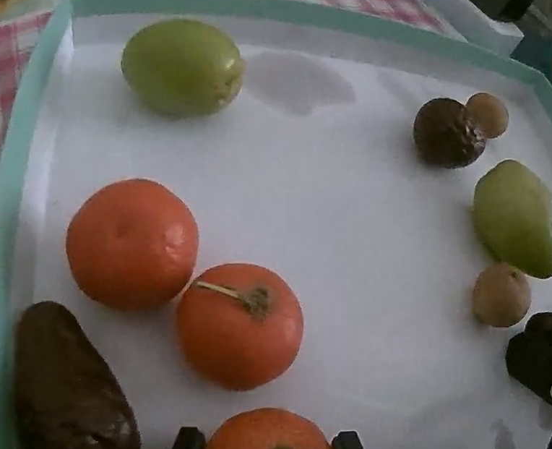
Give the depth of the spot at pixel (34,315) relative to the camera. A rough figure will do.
11 centimeters
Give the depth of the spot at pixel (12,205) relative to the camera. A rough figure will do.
12 centimeters
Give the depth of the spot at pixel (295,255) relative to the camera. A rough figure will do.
16 centimeters
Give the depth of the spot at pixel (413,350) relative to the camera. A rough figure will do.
15 centimeters
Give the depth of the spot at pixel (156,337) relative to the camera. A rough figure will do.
13 centimeters
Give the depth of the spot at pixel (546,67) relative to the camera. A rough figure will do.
34 centimeters
